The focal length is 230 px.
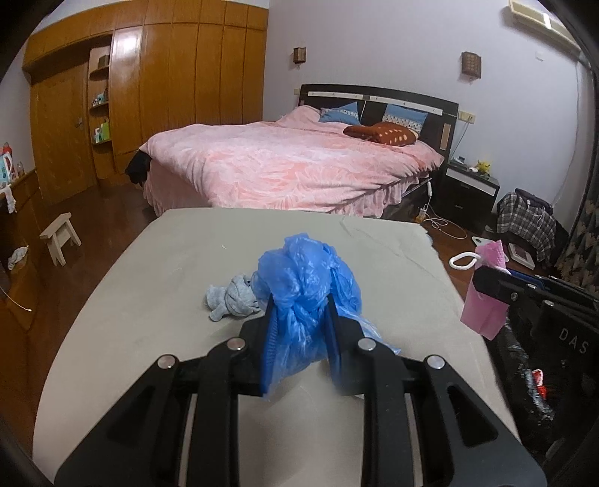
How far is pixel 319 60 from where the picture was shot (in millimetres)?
2202

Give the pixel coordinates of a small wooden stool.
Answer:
(60, 235)

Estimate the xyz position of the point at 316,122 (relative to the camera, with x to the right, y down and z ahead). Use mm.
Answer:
(153, -1229, 2068)

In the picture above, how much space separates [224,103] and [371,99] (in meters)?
2.048

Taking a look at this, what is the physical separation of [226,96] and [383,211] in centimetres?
295.4

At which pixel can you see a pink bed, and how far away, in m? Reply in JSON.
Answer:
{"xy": [292, 165], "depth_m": 0.710}

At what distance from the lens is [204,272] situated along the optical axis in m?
0.307

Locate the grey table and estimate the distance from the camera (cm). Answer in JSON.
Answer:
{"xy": [149, 284], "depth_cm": 27.6}

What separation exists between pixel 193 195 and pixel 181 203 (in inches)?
7.05

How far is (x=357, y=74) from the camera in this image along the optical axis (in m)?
1.997

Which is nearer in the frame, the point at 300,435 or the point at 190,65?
the point at 300,435

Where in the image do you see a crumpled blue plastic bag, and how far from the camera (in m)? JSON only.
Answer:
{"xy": [307, 277], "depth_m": 0.110}

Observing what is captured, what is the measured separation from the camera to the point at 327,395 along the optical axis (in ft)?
0.590

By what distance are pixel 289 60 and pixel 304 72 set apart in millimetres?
369

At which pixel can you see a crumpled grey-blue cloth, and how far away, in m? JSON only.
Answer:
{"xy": [234, 297], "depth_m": 0.230}

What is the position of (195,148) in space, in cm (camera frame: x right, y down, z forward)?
(-41.7, -38.6, 78.4)

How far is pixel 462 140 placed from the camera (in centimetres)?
158.1

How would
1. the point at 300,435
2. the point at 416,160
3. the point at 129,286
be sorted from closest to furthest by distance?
the point at 300,435 → the point at 129,286 → the point at 416,160

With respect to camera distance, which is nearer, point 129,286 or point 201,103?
point 129,286

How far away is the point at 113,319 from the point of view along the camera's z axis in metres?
0.215

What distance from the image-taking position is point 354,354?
74mm

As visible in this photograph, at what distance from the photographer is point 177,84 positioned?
2.072 metres
